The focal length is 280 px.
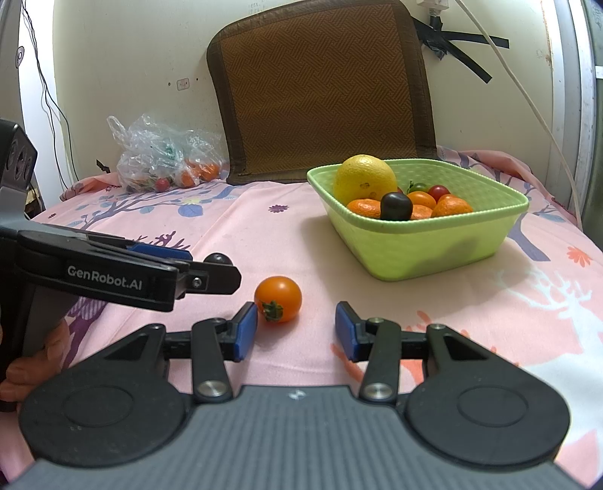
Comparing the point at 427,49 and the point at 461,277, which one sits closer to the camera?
the point at 461,277

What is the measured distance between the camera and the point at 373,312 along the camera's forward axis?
0.543 ft

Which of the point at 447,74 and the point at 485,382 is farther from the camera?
the point at 447,74

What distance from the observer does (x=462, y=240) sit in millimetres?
166

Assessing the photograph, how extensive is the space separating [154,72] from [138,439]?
2.220 feet

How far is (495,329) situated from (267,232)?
21.8 cm

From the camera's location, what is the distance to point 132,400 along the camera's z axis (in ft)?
0.156

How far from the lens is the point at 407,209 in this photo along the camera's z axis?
0.193 metres

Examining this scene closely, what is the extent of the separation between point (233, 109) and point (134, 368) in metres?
0.517

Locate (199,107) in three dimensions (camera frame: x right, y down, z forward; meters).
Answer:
(-0.196, -0.276, 0.510)

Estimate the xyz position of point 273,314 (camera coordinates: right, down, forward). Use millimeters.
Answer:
(-12, 42, 157)

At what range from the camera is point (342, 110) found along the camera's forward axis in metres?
0.426

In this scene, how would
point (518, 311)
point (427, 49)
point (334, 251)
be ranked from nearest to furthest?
point (518, 311) < point (334, 251) < point (427, 49)

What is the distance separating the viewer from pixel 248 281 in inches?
8.23

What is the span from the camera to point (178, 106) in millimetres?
518

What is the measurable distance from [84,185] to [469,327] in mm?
868

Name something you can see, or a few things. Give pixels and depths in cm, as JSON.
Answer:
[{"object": "orange tomato", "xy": [278, 298], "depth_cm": 15.5}, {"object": "green basket", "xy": [415, 245], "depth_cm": 16.1}, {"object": "large yellow citrus", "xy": [364, 179], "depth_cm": 24.2}]

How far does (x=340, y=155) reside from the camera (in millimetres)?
465
